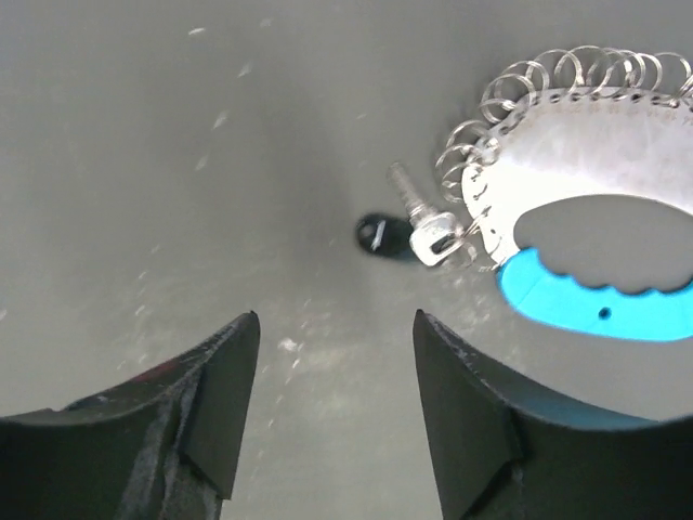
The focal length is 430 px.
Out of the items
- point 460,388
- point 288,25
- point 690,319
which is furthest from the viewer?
point 690,319

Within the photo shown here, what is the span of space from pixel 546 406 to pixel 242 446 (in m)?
0.209

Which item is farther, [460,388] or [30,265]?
[30,265]

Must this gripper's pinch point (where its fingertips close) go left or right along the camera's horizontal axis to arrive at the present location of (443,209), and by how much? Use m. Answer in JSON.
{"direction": "right", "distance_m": 0.053}

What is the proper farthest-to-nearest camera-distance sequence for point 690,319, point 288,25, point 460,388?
point 690,319 → point 288,25 → point 460,388

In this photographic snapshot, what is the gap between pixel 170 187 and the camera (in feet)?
0.707

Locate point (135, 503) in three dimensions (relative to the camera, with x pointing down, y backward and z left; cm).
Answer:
(3.6, -6.4, 3.2)

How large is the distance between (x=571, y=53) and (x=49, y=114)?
10.09 inches

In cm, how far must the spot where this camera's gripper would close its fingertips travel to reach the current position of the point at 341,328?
8.1

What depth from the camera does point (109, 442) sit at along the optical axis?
0.052 meters

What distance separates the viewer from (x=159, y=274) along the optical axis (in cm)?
22.5

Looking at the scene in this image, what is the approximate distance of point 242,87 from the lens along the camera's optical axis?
0.206 meters

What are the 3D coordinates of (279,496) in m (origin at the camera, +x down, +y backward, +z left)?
(0.138, -0.250, 0.039)

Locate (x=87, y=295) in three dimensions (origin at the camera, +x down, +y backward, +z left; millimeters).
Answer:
(17, -227, 140)

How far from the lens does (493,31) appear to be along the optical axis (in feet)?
0.653

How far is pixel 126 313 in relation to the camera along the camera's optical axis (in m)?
0.229

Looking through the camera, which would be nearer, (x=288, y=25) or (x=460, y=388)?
(x=460, y=388)

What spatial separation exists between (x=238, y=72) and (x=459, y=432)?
0.189 meters

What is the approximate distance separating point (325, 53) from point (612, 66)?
13.7 centimetres

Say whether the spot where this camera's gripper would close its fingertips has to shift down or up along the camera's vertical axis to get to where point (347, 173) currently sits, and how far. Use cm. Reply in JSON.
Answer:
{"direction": "up", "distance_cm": 6.5}

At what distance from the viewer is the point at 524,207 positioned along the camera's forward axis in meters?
0.215

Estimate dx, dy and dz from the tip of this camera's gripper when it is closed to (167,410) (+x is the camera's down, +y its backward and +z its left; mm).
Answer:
(4, 78, 26)

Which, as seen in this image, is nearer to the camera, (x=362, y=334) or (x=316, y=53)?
(x=316, y=53)

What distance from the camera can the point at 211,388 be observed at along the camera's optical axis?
9.2 centimetres

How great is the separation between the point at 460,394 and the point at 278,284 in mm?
150

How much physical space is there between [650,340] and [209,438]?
0.780 ft

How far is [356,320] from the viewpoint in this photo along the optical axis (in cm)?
22.8
